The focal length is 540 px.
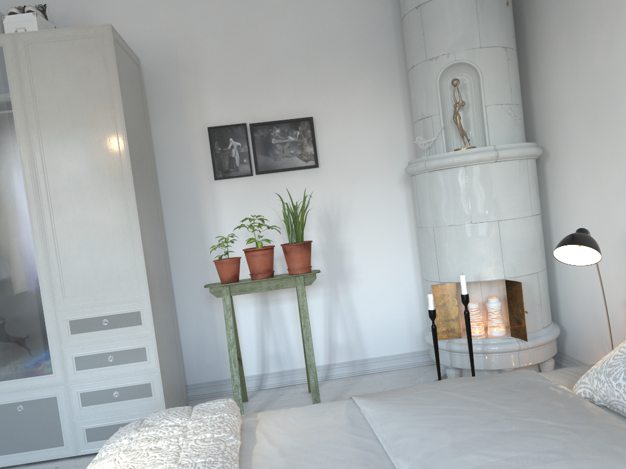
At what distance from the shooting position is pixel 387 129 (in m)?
3.61

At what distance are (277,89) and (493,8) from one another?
4.52 ft

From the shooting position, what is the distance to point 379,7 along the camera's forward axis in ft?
11.7

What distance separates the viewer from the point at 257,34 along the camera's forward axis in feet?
11.5

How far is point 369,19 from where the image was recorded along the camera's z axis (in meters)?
3.56

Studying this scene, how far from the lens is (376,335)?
367 cm

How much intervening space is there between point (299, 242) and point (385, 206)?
814mm

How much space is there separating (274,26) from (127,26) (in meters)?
0.93

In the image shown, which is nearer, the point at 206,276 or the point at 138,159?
the point at 138,159

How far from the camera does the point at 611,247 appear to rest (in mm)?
2669

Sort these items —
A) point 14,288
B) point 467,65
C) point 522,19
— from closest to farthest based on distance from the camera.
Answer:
point 467,65, point 522,19, point 14,288

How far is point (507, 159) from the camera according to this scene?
2.87 metres

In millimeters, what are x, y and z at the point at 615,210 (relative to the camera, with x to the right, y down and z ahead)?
(1452, -161, 2604)

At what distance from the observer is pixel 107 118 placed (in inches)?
108

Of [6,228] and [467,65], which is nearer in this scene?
[467,65]

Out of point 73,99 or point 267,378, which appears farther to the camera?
point 267,378

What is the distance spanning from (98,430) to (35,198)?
1.24 m

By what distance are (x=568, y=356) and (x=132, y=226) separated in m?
2.58

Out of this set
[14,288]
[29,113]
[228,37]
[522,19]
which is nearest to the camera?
[29,113]

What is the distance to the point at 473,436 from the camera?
3.66 feet

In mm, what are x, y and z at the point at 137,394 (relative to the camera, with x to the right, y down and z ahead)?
(-914, 783, 2820)

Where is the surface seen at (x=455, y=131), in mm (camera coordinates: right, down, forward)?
(804, -636, 3052)

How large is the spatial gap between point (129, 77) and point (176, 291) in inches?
53.2
